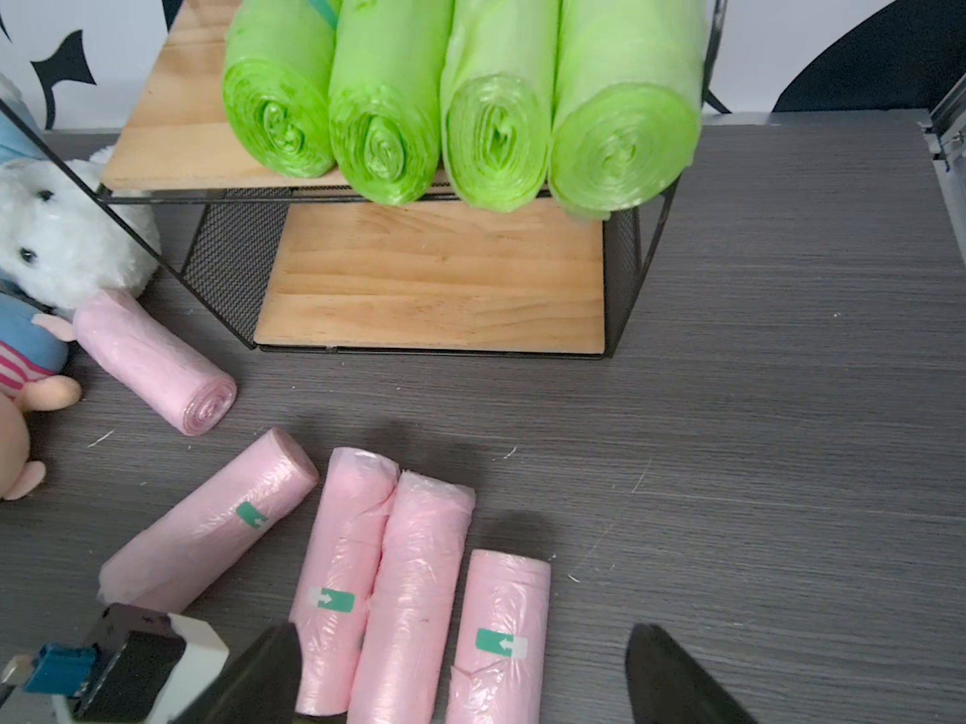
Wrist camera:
Since the pink roll at (173, 560) won't move, the lime green plastic trash-bag roll at (504, 34) must go to the left in the image to meet it.
toward the lime green plastic trash-bag roll at (504, 34), the camera-relative depth direction for the pink roll at (173, 560): closer
Sliding the lime green plastic trash-bag roll at (504, 34) over to the pink roll at (173, 560) would move it in the image in this vertical direction: down.
